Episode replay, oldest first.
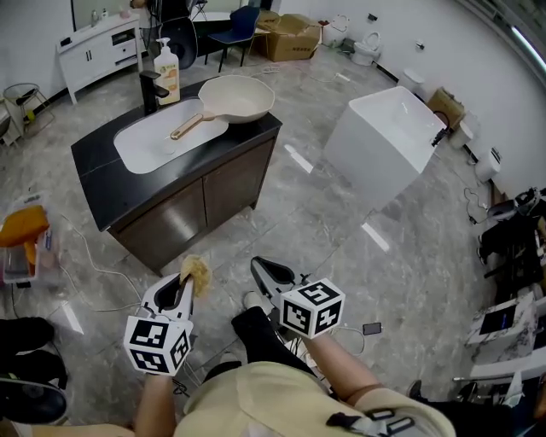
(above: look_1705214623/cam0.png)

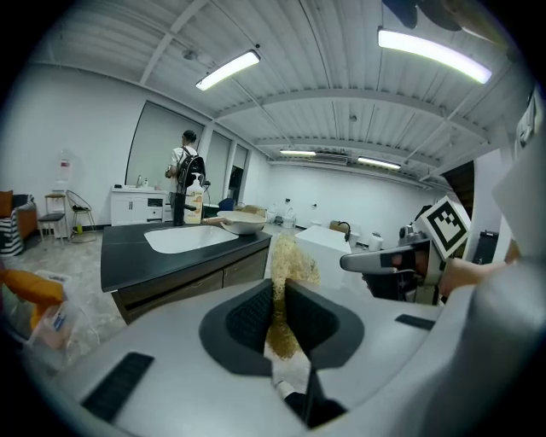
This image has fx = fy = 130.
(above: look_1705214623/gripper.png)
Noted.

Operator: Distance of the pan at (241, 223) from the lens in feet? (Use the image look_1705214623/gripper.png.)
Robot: 2.1 ft
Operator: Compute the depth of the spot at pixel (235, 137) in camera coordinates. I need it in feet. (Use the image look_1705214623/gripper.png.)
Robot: 11.8 ft
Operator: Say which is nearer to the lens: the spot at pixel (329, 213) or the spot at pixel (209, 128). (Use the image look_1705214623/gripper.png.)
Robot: the spot at pixel (209, 128)
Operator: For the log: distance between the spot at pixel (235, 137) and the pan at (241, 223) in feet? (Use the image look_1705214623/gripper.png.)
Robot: 13.4 ft
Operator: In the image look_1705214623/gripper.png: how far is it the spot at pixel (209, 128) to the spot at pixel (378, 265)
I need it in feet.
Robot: 13.4 ft
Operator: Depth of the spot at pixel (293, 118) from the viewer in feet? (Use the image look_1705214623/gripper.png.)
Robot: 8.4 ft
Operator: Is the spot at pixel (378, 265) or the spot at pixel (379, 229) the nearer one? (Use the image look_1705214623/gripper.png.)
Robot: the spot at pixel (378, 265)
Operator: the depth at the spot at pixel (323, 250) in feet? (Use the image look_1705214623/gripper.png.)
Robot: 4.9 ft
